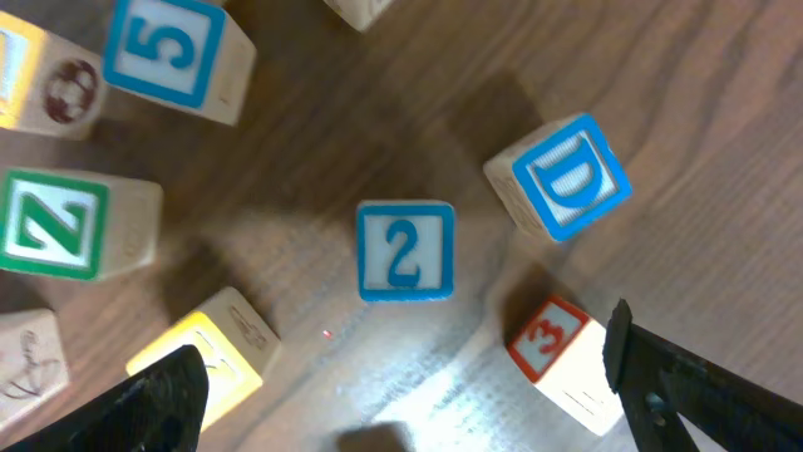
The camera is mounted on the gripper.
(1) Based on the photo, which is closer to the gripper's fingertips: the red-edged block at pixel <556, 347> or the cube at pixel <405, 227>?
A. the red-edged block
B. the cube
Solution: B
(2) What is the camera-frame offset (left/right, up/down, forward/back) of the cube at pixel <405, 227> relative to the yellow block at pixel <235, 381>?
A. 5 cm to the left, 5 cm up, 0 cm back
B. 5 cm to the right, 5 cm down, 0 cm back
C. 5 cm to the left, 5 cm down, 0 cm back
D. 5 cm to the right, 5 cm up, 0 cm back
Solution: D
